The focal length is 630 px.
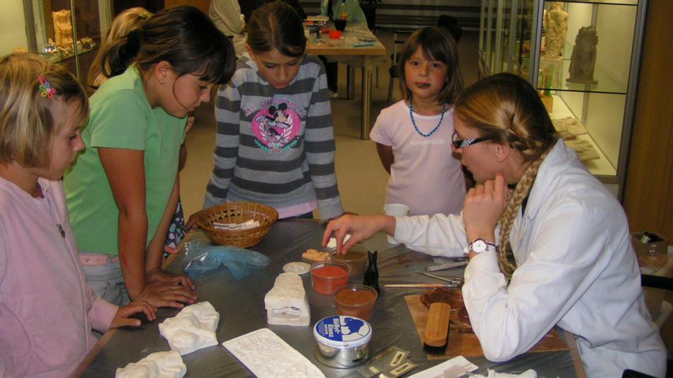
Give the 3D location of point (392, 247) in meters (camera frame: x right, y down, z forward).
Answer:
(0.18, 0.19, 2.05)

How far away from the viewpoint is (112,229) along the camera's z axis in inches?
74.8

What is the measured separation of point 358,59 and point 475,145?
4466 millimetres

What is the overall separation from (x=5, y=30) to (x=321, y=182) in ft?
7.94

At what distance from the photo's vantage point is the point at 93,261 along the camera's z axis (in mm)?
1897

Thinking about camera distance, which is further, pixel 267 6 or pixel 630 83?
pixel 630 83

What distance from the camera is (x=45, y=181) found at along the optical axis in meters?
1.65

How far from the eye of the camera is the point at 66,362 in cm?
154

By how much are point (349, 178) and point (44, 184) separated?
3642 mm

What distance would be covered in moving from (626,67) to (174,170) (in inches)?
108

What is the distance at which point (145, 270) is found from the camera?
6.07 feet

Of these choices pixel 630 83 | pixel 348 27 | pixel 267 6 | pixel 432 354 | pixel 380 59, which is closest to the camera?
pixel 432 354

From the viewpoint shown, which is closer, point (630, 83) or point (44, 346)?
point (44, 346)

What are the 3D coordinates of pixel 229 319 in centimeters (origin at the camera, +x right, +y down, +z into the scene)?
(-27, 33, 159)

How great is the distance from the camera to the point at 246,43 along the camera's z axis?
2455 mm

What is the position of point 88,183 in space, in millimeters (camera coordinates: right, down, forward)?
(-744, -16, 1886)

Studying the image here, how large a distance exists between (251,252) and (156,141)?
1.44 ft

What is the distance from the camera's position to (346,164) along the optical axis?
18.0 ft

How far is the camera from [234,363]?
4.60 feet

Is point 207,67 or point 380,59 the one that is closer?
point 207,67

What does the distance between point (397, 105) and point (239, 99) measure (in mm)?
751

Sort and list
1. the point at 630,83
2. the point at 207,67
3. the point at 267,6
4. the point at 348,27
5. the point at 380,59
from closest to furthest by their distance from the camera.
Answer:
the point at 207,67, the point at 267,6, the point at 630,83, the point at 380,59, the point at 348,27

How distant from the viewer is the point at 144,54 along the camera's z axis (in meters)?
1.82
